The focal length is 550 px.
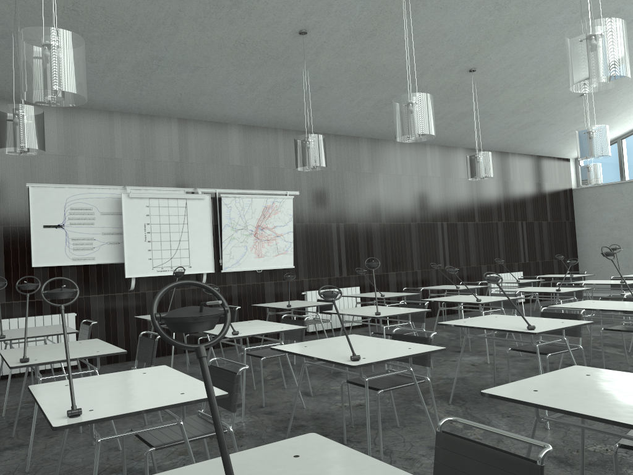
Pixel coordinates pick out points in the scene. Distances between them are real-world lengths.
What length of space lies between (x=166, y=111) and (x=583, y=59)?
5.48 meters

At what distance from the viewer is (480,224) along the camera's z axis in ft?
36.1

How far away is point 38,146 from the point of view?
4606mm

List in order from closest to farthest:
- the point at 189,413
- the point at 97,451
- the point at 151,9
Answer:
the point at 97,451, the point at 189,413, the point at 151,9

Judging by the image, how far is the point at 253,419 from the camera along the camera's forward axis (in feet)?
14.0

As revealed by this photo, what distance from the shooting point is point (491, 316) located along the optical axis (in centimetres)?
458

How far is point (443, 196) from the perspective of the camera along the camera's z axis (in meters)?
10.5

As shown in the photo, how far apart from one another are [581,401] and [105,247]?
612cm

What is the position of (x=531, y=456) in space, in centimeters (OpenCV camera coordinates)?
(127, 129, 324)

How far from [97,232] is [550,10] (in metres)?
6.46

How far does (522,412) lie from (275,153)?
18.1ft

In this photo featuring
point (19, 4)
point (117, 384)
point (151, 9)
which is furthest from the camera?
point (151, 9)

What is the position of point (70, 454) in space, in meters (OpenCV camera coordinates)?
(-1.64, 1.45, 3.66)

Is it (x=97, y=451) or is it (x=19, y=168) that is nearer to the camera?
(x=97, y=451)

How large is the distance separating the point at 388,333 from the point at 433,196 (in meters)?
5.24

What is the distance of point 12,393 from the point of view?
18.3ft

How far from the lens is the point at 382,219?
31.4ft

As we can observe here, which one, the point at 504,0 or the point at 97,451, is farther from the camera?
the point at 504,0

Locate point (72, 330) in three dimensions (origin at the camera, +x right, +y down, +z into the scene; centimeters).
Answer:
(-228, 87, 513)

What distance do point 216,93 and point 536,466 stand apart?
6.63 meters

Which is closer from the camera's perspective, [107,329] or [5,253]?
[5,253]

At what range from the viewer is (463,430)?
3747mm

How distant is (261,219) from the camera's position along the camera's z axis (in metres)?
8.07
